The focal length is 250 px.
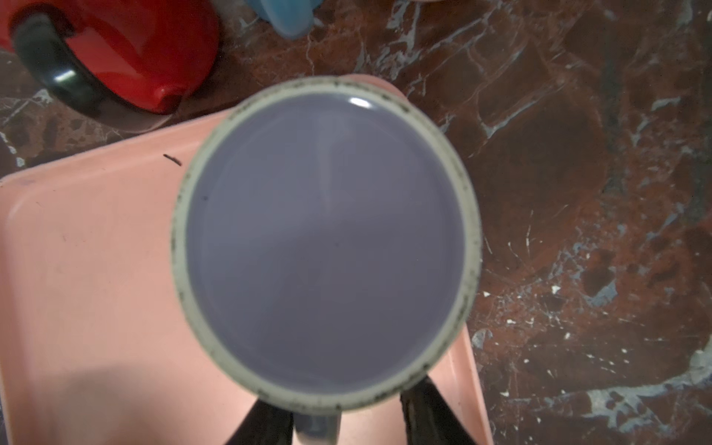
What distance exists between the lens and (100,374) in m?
0.156

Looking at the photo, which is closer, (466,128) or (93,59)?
(93,59)

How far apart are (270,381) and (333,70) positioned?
0.151 metres

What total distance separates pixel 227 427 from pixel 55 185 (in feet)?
0.580

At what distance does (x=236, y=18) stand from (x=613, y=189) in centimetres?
23.7

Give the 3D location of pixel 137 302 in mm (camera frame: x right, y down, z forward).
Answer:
(-129, 45, 154)

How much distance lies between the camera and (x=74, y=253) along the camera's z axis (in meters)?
0.158

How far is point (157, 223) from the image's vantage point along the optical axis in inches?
6.05

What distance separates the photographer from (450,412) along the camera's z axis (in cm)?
6.6

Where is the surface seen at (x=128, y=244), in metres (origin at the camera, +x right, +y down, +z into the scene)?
(-0.135, 0.012, 0.155)

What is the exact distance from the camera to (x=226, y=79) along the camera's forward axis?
154 millimetres

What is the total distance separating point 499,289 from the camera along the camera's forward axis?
5.56 inches

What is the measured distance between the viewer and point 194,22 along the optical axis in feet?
0.419

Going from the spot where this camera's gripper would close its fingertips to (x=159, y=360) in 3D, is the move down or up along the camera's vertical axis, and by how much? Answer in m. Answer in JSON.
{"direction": "down", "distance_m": 0.027}

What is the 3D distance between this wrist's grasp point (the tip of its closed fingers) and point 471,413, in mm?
92

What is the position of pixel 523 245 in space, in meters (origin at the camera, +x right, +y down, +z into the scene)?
(0.100, 0.011, 0.141)

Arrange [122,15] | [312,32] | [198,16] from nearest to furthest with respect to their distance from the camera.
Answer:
[122,15] < [198,16] < [312,32]

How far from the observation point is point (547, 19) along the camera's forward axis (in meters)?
0.141

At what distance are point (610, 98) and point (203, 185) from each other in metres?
0.204

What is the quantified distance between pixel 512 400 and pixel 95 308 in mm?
254

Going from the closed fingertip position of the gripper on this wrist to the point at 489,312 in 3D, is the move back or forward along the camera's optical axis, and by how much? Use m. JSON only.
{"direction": "forward", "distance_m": 0.047}

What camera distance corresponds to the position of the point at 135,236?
15.5cm

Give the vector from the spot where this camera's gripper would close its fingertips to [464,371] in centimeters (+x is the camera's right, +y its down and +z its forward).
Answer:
(6.5, 2.4, 4.0)

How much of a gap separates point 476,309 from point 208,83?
204 mm

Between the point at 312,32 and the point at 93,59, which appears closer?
the point at 93,59

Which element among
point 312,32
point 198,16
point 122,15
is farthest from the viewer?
point 312,32
